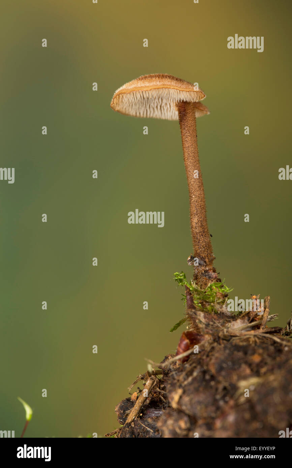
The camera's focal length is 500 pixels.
The mushroom at (x=185, y=111) less wide than 1 centimetre?
A) No B) Yes
A
What is the maximum extent of the mushroom at (x=185, y=111)?
A) 10 centimetres B) 5 centimetres
B
Estimate the physical length of the brown furry stem at (x=194, y=185) from the picture.
A) 4 centimetres B) 6 centimetres C) 9 centimetres
A
Measure the mushroom cap at (x=156, y=97) for me, longest side.
A) 2 centimetres B) 5 centimetres C) 3 centimetres
A
